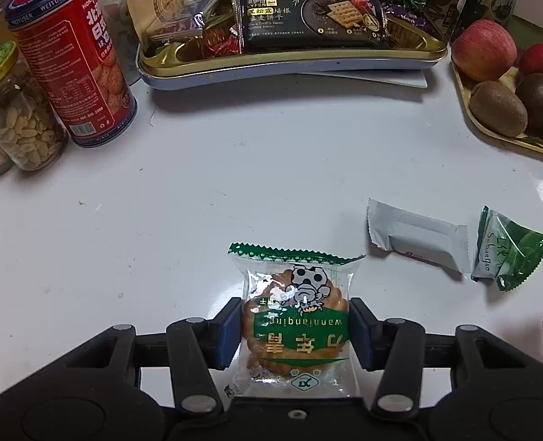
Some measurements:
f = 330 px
Q1. How far is the snack tray at (x=295, y=59) from me, looking through this camera? Give it in inches.
A1. 10.0

Q2. What's the camera depth reading for the surface at (x=369, y=125)? Give it in inches.
A2. 11.1

Q3. depth from camera for the bench at (x=206, y=186)
Give it in inches.
A3. 10.0

Q4. I'm trying to tell which is farther from the camera, the fruit tray at (x=532, y=146) or the red tin at (x=72, y=57).
A4. fruit tray

Q5. What's the depth of the white packet at (x=418, y=233) in this frame? Give it in inches.
A5. 8.2

Q6. How far is the snack tray at (x=295, y=59) to the green packet at (x=510, y=251)? Give it in inches.
A6. 8.9

